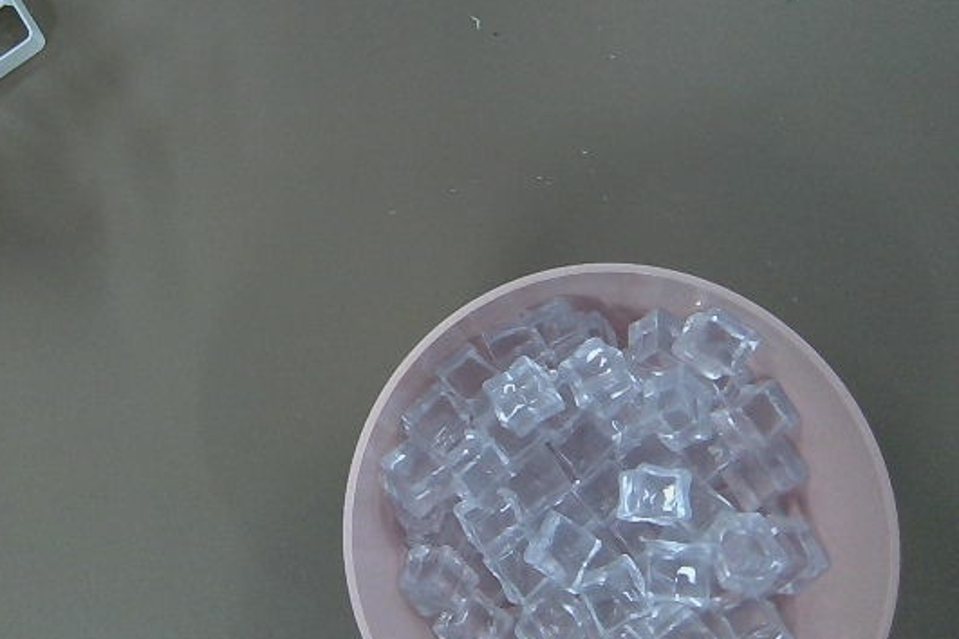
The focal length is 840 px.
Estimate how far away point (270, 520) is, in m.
0.409
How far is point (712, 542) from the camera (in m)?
0.334
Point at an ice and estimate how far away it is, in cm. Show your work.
Position in the image: (652, 493)
Endpoints: (621, 492), (689, 496)
Span in pixels = √((689 - 621)² + (496 - 492)²) = 68 px
Physical span ≈ 2.7 cm
Depth = focal length · physical span / span in pixels = 840 · 2.7 / 68 = 33.4 cm
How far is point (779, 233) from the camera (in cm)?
40.1
